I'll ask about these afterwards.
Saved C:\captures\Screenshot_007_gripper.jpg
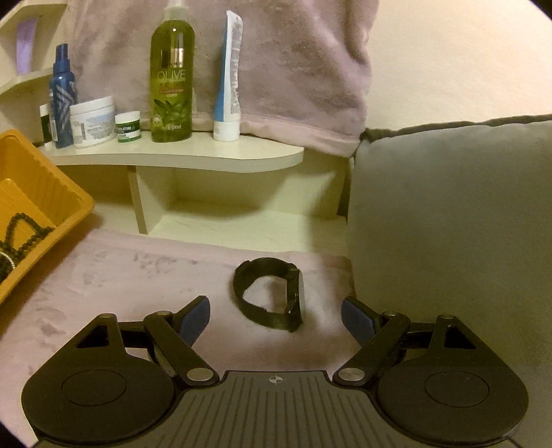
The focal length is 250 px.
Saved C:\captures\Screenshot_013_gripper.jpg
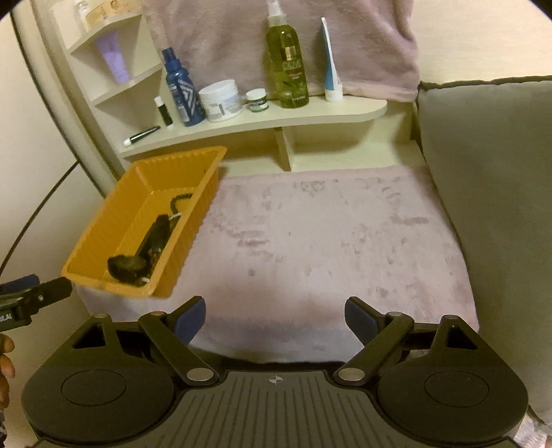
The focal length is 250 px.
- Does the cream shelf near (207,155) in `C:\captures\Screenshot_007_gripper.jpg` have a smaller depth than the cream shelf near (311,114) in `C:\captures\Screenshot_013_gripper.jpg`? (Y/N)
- Y
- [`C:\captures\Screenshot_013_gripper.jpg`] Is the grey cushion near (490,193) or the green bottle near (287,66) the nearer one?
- the grey cushion
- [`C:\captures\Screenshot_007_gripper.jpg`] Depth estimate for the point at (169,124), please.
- 23.4 cm
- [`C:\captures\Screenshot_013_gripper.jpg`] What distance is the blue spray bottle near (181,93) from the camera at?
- 36.5 cm
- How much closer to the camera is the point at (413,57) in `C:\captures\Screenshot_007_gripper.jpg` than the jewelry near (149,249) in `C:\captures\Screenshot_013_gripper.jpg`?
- 10.6 cm
